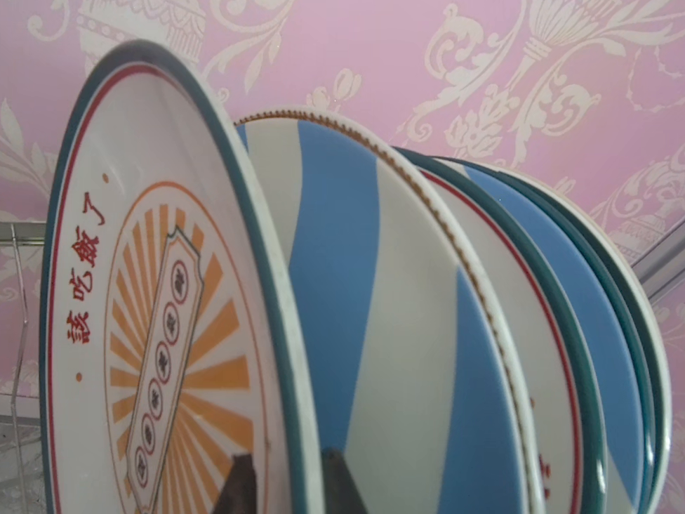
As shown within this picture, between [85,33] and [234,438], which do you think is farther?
[85,33]

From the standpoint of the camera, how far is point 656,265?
59.8cm

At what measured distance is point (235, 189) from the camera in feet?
0.273

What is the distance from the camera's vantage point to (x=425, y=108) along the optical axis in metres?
0.394

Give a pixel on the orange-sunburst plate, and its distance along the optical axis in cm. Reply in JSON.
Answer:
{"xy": [161, 350], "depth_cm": 15.5}

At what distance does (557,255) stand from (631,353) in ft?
0.126

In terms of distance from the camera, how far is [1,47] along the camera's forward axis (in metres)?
0.274

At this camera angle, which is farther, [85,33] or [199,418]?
[85,33]

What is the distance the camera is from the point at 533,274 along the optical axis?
16.6 cm

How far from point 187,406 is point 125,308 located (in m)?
0.047

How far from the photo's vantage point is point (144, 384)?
0.165 m

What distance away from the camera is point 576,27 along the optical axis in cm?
38.2

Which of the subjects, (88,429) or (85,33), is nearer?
(88,429)

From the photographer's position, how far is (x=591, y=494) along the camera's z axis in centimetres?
15.5

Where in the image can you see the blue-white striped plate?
(372,343)

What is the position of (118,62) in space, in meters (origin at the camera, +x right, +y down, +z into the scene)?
(-0.072, -0.058, 0.139)

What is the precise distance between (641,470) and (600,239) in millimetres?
79

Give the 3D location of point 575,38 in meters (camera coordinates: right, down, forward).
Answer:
(0.183, -0.165, 0.388)

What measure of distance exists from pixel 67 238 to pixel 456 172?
0.520 ft
